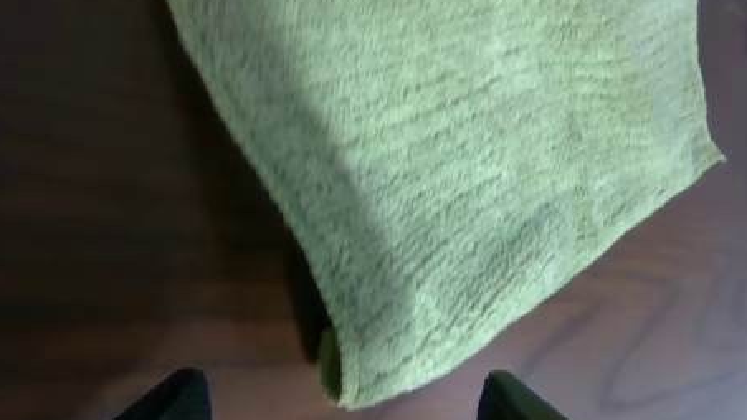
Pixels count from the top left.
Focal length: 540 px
<question>For alignment with the lime-green cloth near x=443, y=50, would you move the gripper left or right? Answer in a sentence.</question>
<answer>To bring the tool in line with the lime-green cloth near x=443, y=50, nudge it right.</answer>
<question>which way in the cam pic up or down so the jaws face the lime-green cloth near x=443, y=50
Answer in a sentence.</question>
<answer>From the wrist cam's viewpoint, getting the tool on the lime-green cloth near x=443, y=50 means going up.</answer>
<question>How far forward must the end effector still travel before its fingertips come level with the lime-green cloth near x=443, y=50? Round it. Answer in a sentence.</question>
<answer>The along-axis distance from the fingertips to the lime-green cloth near x=443, y=50 works out to 9 cm.</answer>
